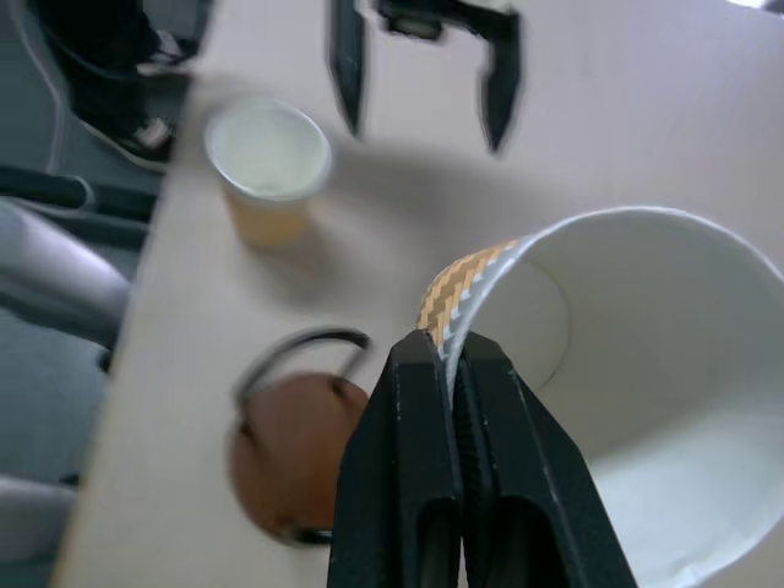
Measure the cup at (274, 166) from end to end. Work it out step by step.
Actual size ≈ 10.2 cm
Opposite edges: (249, 98), (299, 235)
Size in the image = √((299 - 249)² + (235 - 98)²) = 146 px
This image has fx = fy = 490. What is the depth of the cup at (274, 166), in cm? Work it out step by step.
Distance = focal length × actual size / size in the image = 490 × 10.2 / 146 = 34.2 cm
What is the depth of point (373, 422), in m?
0.068
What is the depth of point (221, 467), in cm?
29.8
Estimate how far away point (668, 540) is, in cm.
9.5
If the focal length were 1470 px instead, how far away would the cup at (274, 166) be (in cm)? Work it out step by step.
Distance = focal length × actual size / size in the image = 1470 × 10.2 / 146 = 102.7 cm
